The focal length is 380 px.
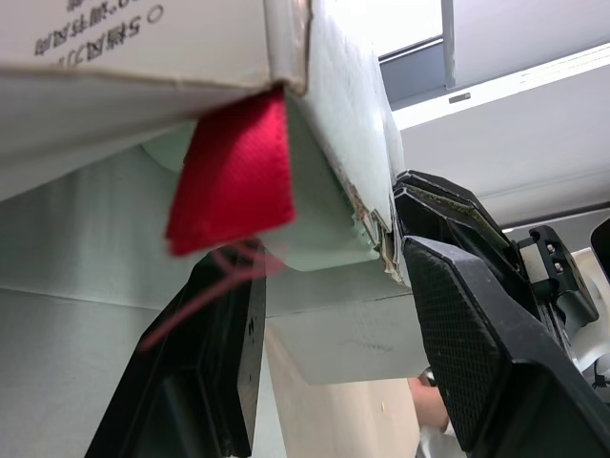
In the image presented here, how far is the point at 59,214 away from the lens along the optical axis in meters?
0.097

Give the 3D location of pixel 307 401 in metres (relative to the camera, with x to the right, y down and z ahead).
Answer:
(0.001, 0.099, 0.213)

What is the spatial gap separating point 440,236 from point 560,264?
62 mm

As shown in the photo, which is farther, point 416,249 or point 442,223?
point 442,223

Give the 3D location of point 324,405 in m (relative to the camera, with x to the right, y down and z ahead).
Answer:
(0.012, 0.112, 0.235)

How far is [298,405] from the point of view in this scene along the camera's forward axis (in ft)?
0.661

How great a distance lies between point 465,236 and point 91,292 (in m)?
0.118

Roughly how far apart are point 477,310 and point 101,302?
0.305 ft

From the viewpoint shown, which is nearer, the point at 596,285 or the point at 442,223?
the point at 442,223

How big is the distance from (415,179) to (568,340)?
3.76 inches

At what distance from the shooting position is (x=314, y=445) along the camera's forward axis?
0.207 m

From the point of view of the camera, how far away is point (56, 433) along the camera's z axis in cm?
8.3

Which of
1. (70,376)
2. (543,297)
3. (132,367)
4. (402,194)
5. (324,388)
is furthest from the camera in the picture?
(324,388)

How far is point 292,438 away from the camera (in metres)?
0.185

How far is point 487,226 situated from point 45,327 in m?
0.140

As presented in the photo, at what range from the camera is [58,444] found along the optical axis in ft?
0.271

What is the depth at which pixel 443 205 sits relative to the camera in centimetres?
13.2

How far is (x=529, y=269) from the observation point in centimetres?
15.5

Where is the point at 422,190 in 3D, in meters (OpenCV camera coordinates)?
(0.042, -0.013, 0.133)

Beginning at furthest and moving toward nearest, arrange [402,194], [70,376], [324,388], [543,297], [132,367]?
[324,388]
[543,297]
[402,194]
[70,376]
[132,367]

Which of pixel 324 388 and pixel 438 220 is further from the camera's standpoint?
pixel 324 388

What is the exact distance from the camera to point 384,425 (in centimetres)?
36.9
